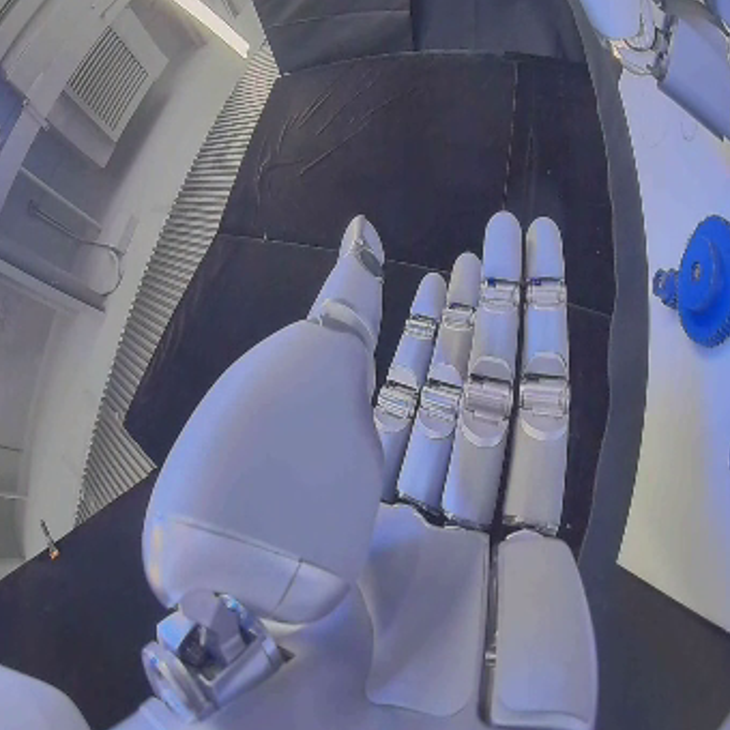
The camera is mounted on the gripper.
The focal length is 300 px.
1. Is the camera more than 74 centimeters away from the surface at [95, 462]? (yes/no)
Yes.
2. If I'm looking through this camera, how far away is the surface at [84, 443]? (Unit: centimeters)
About 114.5 centimeters.
3. the depth at the surface at [159, 439]? (Unit: centimeters)
About 80.5 centimeters.
4. Using depth, how far is the surface at [385, 187] from the surface at [95, 462]? (Unit: centimeters)
About 173.5 centimeters.
5. Does the camera see the surface at [190, 157] at a greater distance than the surface at [166, 299]? (yes/no)
Yes.
6. In this image, which is closer: the surface at [136, 284] or the surface at [385, 187]?
The surface at [385, 187].
